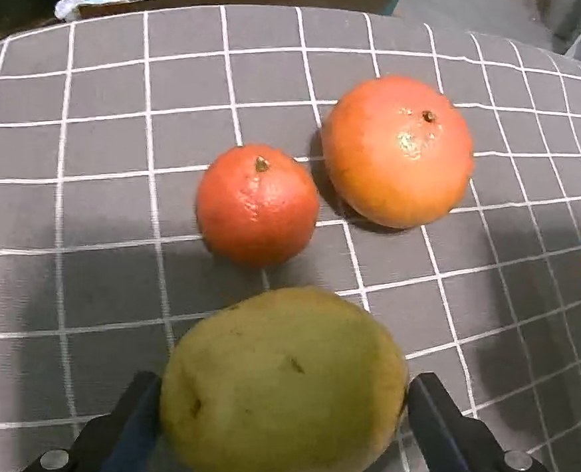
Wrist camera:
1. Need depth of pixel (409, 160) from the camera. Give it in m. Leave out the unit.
0.144
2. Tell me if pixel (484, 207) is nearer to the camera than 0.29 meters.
Yes
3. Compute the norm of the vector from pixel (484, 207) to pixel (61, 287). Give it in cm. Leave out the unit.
20.6
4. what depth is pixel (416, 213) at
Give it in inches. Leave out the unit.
6.1
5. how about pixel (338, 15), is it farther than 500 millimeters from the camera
No
